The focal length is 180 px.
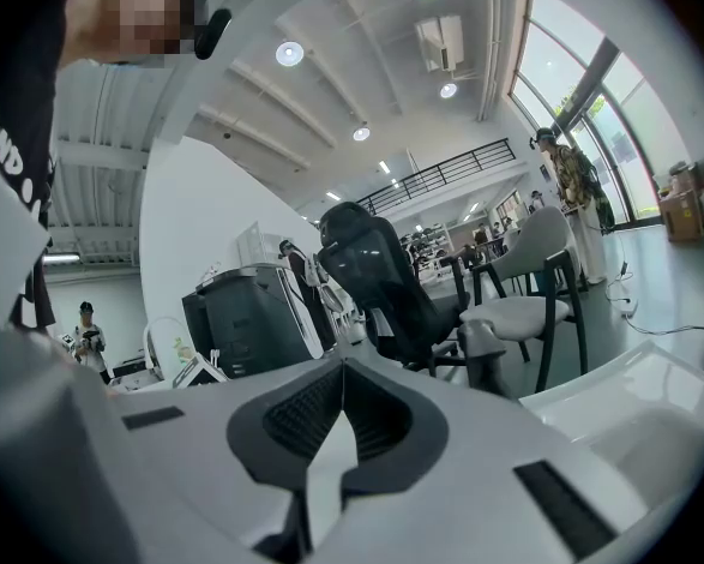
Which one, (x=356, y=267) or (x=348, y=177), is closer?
(x=356, y=267)

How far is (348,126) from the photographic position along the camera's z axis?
4.604m

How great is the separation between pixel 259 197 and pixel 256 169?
135.81 inches

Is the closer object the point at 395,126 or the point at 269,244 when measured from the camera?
the point at 269,244

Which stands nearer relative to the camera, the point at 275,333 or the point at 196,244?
the point at 275,333

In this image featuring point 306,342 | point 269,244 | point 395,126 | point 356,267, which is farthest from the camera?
point 395,126

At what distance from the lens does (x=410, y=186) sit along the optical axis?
5.265 m

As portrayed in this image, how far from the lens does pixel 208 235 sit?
1878 millimetres

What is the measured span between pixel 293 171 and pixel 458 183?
5.505 meters

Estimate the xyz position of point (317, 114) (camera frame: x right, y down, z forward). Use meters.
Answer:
(-1.034, -5.022, 4.135)

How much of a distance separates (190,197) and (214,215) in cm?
40.7

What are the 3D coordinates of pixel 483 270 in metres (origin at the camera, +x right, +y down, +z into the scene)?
(0.686, -0.052, 0.822)

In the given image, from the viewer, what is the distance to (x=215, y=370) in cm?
17.8

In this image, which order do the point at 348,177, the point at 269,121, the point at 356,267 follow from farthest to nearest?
the point at 348,177 > the point at 269,121 > the point at 356,267

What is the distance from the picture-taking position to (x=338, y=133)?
477.4 cm

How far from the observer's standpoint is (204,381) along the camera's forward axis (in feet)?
0.550

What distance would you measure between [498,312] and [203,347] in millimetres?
1745

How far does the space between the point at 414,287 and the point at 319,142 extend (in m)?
6.371

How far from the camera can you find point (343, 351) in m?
2.072

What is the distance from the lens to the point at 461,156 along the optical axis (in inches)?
171.35

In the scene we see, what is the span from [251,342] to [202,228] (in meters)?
1.839

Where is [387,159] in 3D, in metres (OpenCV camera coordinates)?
(1.258, -4.209, 5.380)

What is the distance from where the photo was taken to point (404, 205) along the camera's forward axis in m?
5.124
